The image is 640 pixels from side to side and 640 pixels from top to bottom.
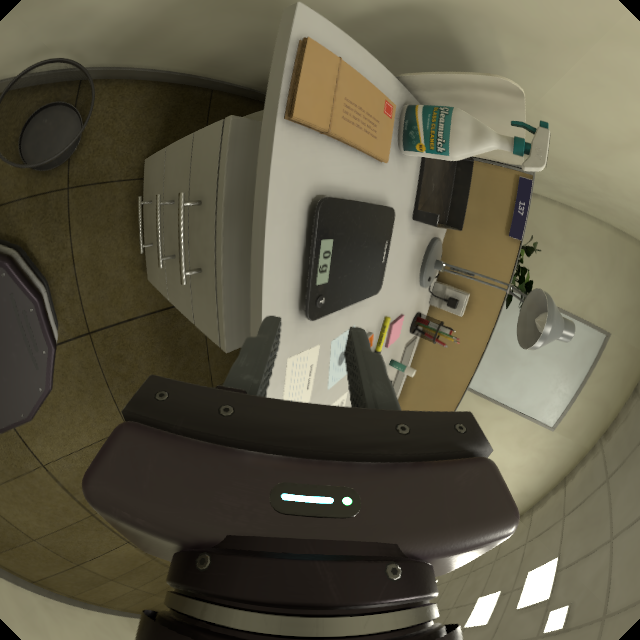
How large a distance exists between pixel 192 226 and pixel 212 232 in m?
0.087

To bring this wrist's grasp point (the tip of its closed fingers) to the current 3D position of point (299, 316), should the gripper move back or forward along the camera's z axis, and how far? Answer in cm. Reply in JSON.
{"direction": "forward", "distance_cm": 20.5}

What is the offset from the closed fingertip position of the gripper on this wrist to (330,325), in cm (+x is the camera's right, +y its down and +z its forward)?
(2.2, -0.1, 28.0)

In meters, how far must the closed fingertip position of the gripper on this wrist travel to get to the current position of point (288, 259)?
0.172

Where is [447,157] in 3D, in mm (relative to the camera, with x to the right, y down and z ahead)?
(218, -278, 355)

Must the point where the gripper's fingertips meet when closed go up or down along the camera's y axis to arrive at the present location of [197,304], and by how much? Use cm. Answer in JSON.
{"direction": "up", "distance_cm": 4.2}

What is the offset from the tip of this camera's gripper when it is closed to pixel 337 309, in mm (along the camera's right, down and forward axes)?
(31, -26, 243)

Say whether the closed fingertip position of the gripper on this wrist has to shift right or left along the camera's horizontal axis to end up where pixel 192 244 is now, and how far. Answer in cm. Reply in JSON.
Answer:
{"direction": "left", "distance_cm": 24.7}

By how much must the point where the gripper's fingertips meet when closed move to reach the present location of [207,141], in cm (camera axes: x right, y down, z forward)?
(-18.9, -31.5, 18.7)

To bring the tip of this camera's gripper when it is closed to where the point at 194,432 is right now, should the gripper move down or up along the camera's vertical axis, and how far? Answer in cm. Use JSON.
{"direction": "down", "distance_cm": 1.9}

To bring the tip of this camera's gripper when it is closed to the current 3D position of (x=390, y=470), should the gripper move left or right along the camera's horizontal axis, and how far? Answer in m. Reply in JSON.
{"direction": "right", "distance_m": 0.021}

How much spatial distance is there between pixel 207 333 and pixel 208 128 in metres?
0.400

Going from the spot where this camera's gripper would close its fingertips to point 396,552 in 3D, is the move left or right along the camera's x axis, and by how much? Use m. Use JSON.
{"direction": "right", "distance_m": 0.019}

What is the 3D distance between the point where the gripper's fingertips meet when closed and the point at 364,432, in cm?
10.0

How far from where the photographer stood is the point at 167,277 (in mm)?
615

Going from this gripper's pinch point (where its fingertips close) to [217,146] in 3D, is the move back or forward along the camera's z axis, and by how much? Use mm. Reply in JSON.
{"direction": "forward", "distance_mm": 172}

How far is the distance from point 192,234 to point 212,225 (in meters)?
0.091

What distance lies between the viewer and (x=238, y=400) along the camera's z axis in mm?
71

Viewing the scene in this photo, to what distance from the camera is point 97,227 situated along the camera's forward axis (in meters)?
0.597

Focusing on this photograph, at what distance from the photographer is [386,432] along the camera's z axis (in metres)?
0.068
